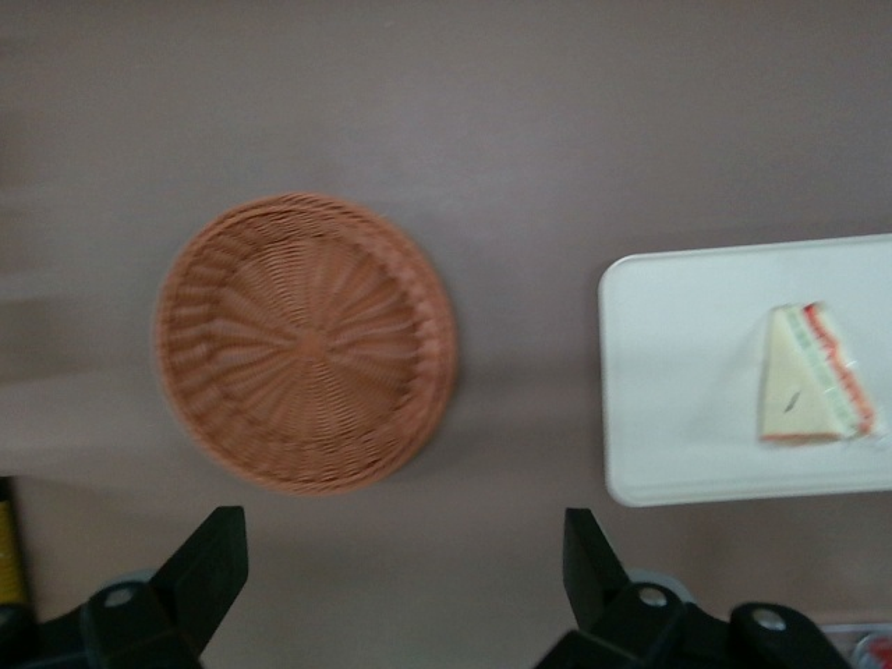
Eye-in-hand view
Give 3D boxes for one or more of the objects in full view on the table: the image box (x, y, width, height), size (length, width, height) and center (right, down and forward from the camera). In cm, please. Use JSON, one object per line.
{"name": "brown wicker basket", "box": [156, 194, 300, 301], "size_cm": [28.4, 28.1, 5.9], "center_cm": [-13.4, 1.3, 54.3]}

